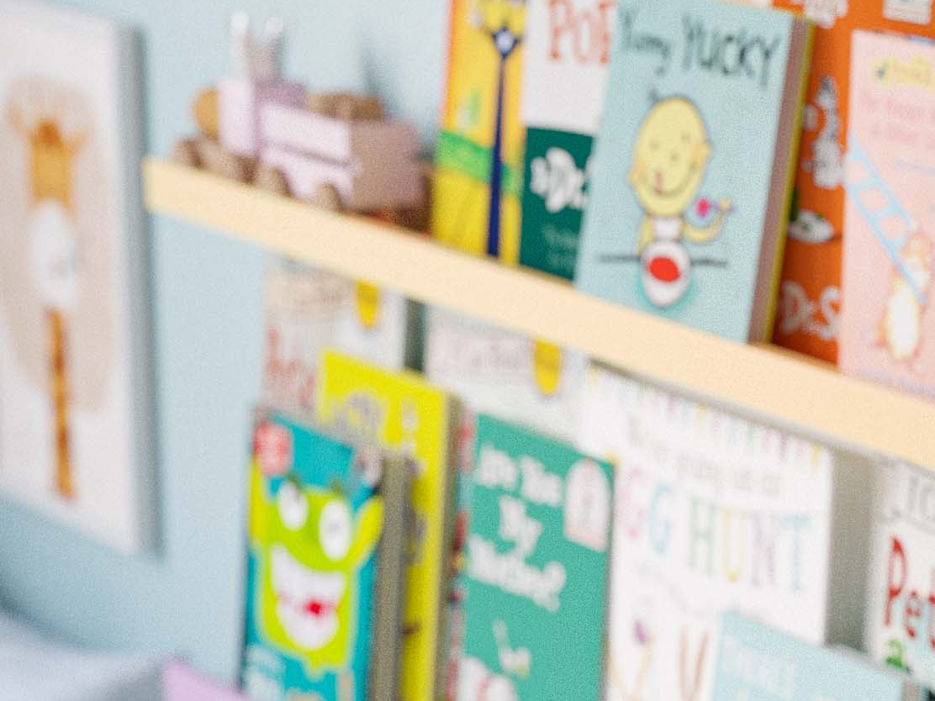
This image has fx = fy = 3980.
the camera and the pink book cover at (924, 218) more than 9.6 feet apart?
[a] Yes [b] No
b
the camera and the white book cover at (680, 592) more than 4 feet apart?
[a] Yes [b] No
a
the camera and the green book cover at (533, 634) more than 2 feet apart?
[a] No [b] Yes
b
the camera and the spot at pixel (243, 189) more than 10 feet apart?
[a] Yes [b] No
b
the camera and the spot at pixel (393, 416) more than 4 feet apart?
[a] Yes [b] No
a
the camera and the spot at pixel (737, 230) more than 7.9 feet apart?
[a] No [b] Yes
a
